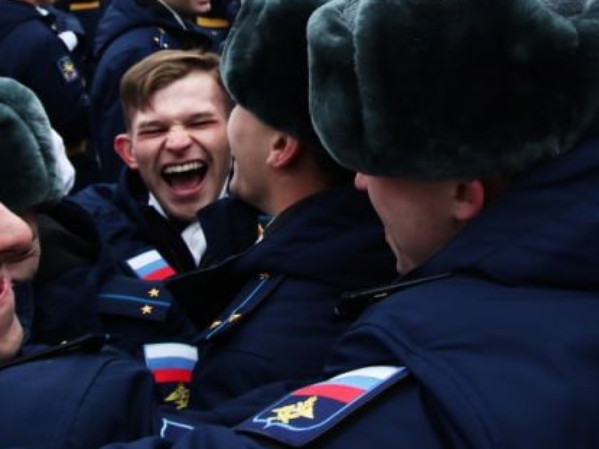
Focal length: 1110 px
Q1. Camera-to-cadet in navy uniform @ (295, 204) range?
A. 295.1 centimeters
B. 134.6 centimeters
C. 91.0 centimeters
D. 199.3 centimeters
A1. B.

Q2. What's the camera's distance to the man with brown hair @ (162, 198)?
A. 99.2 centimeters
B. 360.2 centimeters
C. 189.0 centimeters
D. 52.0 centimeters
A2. C.

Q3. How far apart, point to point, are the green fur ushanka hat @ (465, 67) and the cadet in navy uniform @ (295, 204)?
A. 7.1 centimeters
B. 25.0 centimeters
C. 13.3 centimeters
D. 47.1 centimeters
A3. D.

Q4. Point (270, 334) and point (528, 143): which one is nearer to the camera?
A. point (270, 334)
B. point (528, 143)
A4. B.

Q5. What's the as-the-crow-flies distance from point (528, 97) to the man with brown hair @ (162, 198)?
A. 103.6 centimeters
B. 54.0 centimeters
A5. A.

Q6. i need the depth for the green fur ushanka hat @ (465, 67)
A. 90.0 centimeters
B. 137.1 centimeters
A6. A.

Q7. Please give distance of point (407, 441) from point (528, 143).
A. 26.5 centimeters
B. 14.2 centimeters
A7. A.

